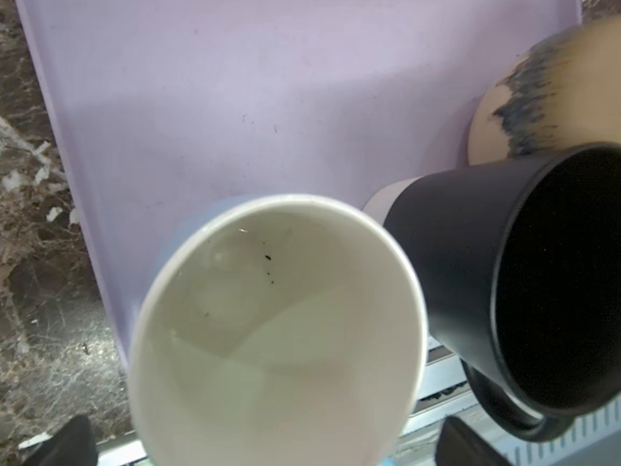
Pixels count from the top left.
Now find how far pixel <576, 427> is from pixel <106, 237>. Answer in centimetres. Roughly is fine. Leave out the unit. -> 36
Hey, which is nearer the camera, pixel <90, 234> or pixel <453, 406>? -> pixel <90, 234>
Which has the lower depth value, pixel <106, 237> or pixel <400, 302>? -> pixel <400, 302>
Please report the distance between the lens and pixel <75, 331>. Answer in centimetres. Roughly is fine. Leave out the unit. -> 16
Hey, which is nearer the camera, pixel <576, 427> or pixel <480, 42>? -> pixel <480, 42>
